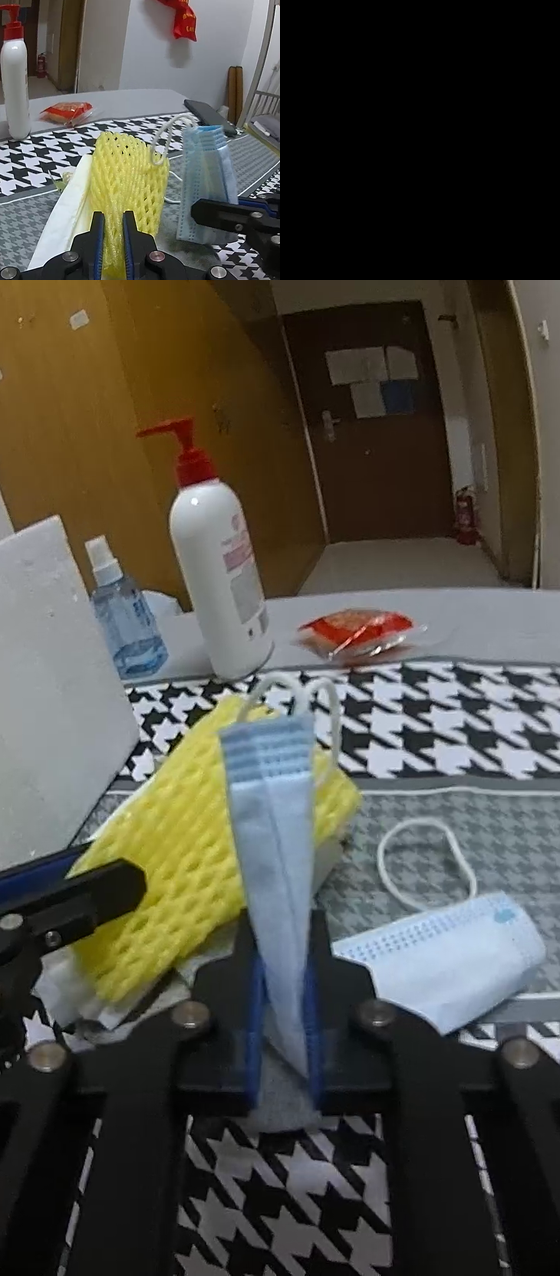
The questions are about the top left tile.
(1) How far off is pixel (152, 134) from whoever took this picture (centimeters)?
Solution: 34.1 centimeters.
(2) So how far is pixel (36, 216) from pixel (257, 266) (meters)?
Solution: 0.233 meters.
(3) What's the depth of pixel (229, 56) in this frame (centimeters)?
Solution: 190.5 centimeters.
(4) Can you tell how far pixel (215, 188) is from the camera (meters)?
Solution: 0.129 meters.
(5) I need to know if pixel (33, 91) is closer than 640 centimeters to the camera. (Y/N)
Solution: Y.
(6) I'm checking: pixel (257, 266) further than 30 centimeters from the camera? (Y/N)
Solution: N.
